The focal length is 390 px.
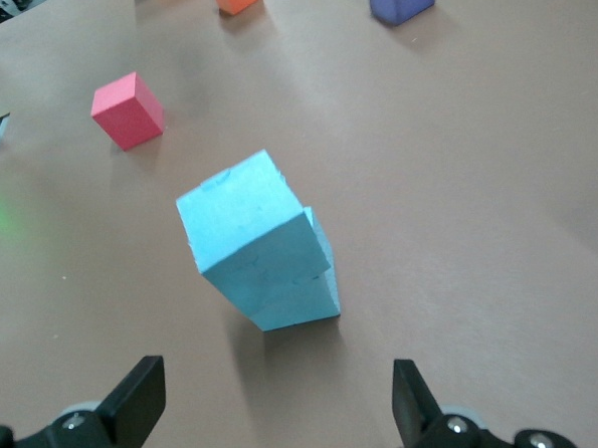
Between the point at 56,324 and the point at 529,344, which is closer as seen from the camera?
the point at 529,344

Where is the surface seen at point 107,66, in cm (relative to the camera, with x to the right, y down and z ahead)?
(-34.3, -28.1, 69.8)

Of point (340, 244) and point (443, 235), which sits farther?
point (340, 244)

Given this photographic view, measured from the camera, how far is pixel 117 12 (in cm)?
85.9

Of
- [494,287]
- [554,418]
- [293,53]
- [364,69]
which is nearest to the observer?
[554,418]

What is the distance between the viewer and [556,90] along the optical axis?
1.125ft

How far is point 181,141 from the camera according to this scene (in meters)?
0.486

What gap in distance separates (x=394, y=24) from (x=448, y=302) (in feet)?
1.233

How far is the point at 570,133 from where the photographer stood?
0.313 meters

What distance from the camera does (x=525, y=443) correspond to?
0.094 m

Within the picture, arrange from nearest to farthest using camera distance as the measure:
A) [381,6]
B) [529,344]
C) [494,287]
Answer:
[529,344] → [494,287] → [381,6]

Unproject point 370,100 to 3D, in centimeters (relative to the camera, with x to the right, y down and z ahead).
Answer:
(7.7, -13.2, 41.6)

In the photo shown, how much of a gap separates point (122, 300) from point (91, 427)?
0.282 metres

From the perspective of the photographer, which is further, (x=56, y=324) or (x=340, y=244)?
(x=56, y=324)

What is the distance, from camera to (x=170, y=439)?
27.3 cm

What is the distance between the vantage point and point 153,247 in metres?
0.392

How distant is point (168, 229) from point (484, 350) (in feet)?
1.004

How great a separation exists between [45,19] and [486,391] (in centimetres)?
125.2

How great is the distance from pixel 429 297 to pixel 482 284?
37 mm

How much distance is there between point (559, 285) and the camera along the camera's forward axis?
24.8 centimetres

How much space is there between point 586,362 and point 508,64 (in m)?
0.293

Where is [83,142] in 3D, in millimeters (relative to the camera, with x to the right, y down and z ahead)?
(-310, -118, 565)

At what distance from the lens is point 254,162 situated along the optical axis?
0.747 ft
